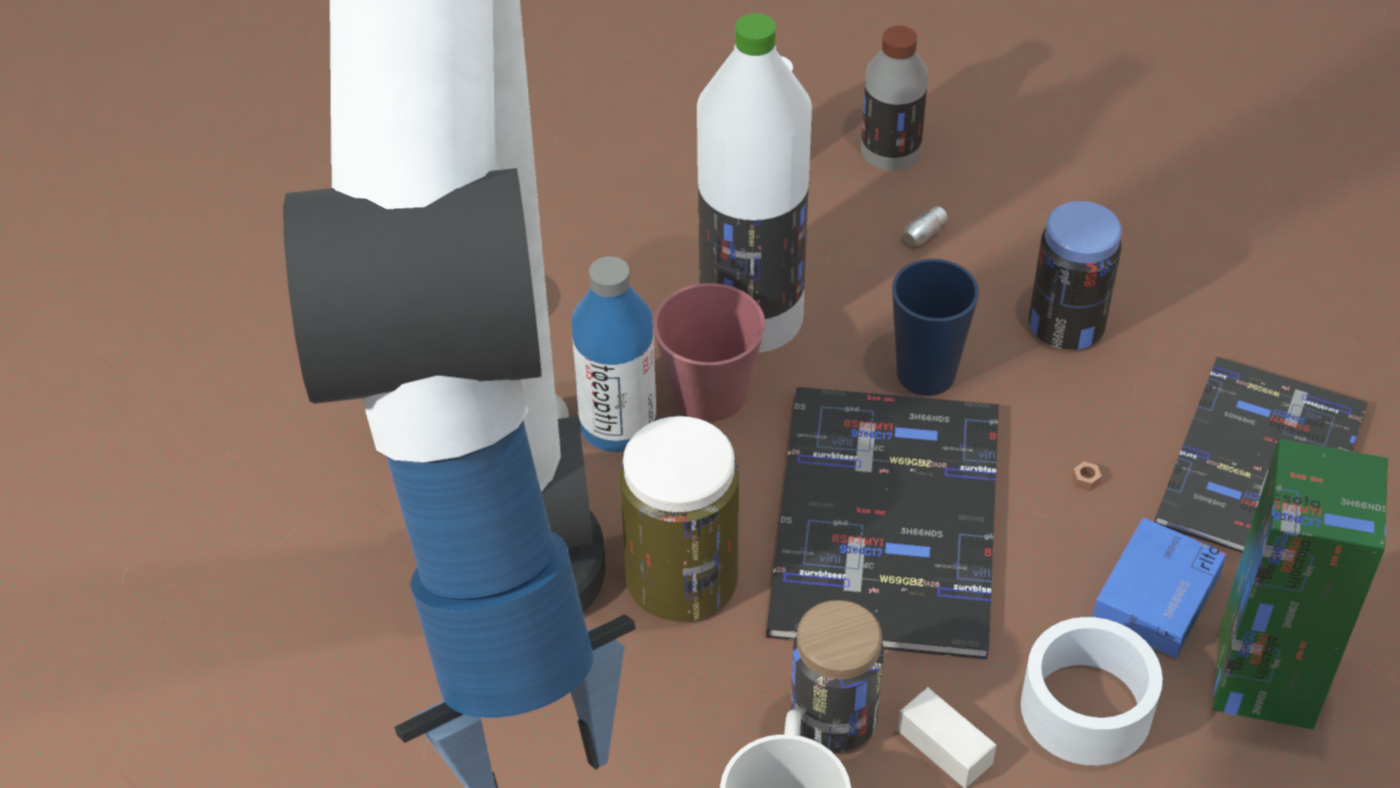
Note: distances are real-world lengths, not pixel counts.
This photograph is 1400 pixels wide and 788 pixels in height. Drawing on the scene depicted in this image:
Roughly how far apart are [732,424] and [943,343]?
0.601 feet

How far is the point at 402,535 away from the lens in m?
1.628

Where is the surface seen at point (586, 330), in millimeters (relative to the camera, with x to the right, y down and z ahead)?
(-86, -48, 1590)

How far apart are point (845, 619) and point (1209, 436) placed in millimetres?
406

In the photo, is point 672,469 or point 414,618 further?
point 414,618

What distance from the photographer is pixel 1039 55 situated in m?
1.998

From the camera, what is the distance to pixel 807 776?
144.6 centimetres

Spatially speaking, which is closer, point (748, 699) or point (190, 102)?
point (748, 699)

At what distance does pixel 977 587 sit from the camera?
1.576 meters

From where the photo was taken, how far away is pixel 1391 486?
165.1 centimetres

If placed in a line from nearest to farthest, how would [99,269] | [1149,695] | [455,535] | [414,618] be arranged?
[455,535]
[1149,695]
[414,618]
[99,269]

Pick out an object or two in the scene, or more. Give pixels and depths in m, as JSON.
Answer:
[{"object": "box", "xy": [1160, 586], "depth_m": 1.555}, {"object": "bottle", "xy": [613, 358], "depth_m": 1.596}]

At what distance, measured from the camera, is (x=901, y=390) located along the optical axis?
1.722 meters

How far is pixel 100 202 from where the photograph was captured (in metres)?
1.877

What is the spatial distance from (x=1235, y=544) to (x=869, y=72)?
0.529m

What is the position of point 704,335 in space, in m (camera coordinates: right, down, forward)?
(0.004, -0.048, 1.718)

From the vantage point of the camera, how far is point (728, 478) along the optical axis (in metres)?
1.476

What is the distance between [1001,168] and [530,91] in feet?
1.465
